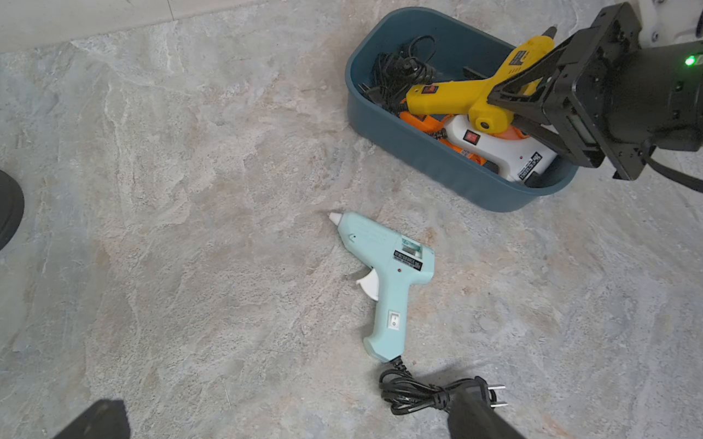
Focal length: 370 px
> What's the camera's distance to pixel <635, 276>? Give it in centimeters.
Approx. 41.6 centimeters.
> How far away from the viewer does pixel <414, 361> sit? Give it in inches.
Approx. 13.7 inches.
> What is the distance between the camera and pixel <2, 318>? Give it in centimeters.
Approx. 30.0 centimeters.
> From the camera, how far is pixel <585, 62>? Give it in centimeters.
Approx. 28.3 centimeters.
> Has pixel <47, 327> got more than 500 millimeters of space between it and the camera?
No.
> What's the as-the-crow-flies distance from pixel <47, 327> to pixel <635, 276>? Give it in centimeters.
Approx. 56.8 centimeters.
